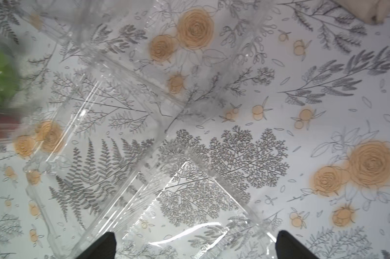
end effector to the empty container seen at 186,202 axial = 8.3 cm
